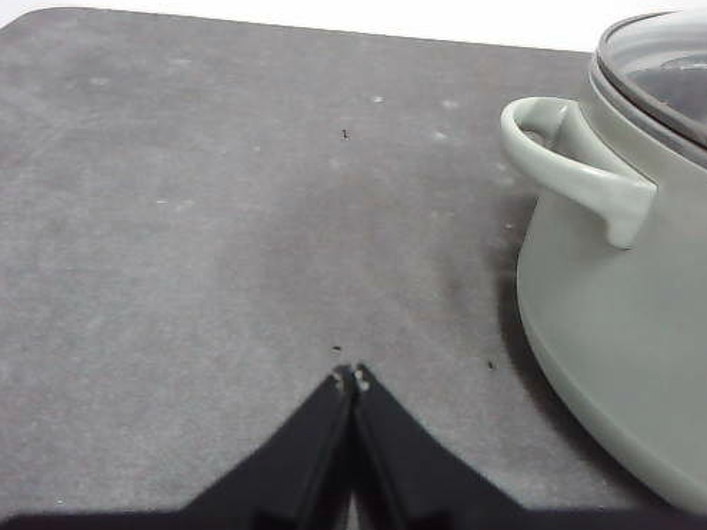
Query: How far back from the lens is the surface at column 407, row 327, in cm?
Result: 32.4 centimeters
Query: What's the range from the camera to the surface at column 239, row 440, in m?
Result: 0.260 meters
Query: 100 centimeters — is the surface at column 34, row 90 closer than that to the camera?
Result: yep
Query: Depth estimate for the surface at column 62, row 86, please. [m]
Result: 0.537 meters
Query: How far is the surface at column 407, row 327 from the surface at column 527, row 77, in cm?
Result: 42.1 centimeters
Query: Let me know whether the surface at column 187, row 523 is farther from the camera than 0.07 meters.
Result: nope
